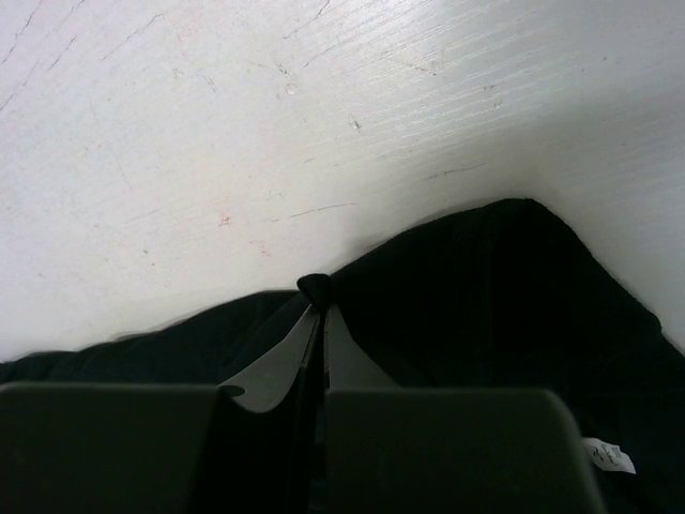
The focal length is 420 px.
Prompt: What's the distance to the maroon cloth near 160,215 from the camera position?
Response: Can't see any maroon cloth.

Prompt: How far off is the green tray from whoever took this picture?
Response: Green tray not visible.

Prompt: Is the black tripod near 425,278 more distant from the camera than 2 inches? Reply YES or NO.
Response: No black tripod visible.

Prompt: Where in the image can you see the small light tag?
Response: 608,454

